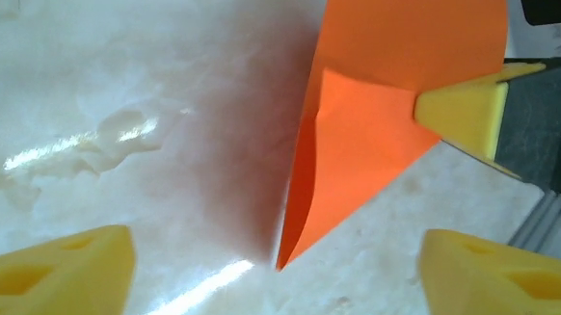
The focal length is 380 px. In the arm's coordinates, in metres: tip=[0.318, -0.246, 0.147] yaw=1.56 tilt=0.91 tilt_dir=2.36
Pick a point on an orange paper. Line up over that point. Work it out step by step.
Orange paper: at (406, 17)
Going straight down, the gripper lands at: (102, 202)
Offset right in the picture ≈ 0.100 m
Offset up in the picture ≈ 0.091 m
Picture right, in the arm's axes = (cos(yaw), sin(yaw)) = (cos(1.56), sin(1.56)) = (0.011, 1.000)
Picture up, in the arm's axes = (-sin(yaw), cos(yaw)) = (-1.000, 0.011)
Move = offset right × picture right + offset up × picture up = 0.100 × (0.011, 1.000) + 0.091 × (-1.000, 0.011) = (-0.090, 0.101) m
New position = tip + move = (0.318, -0.246) + (-0.090, 0.101) = (0.228, -0.145) m
Distance to move = √((-0.090)² + 0.101²) = 0.135 m
Lined up to begin with (within 0.02 m)? 0.135 ≥ 0.02, so no
